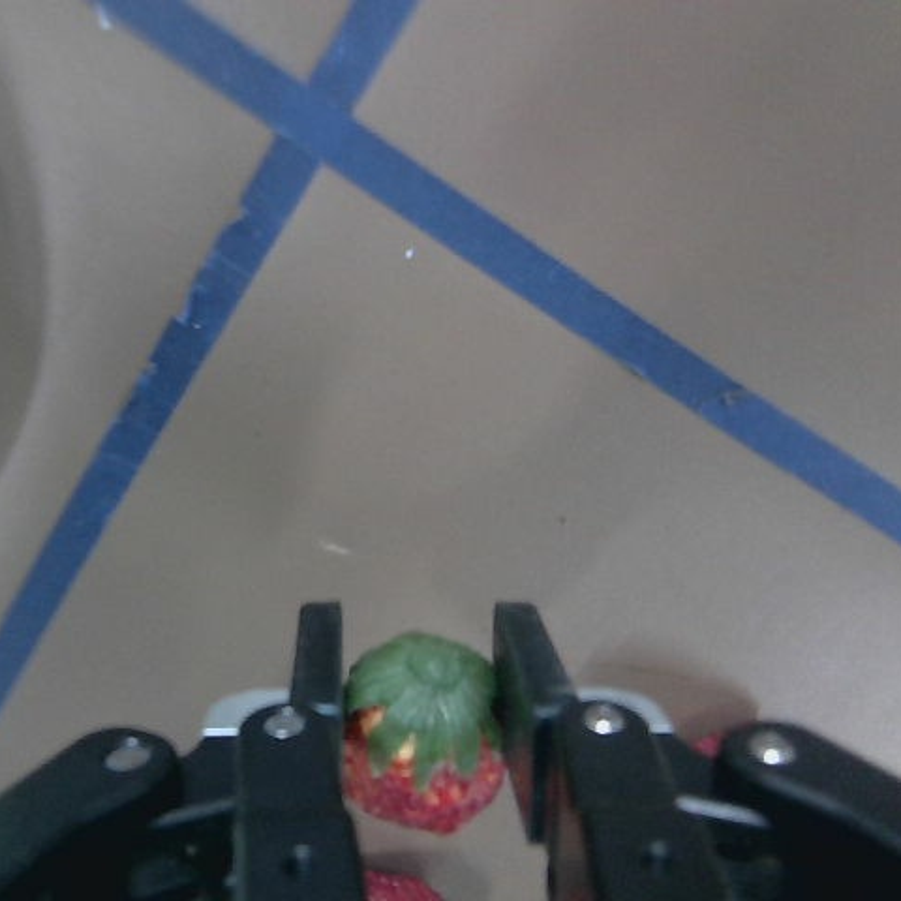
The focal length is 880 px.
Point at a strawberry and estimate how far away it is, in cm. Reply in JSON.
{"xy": [423, 768], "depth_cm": 13.3}
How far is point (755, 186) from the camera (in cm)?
16.7
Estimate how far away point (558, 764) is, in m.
0.113
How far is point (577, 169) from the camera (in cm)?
16.6
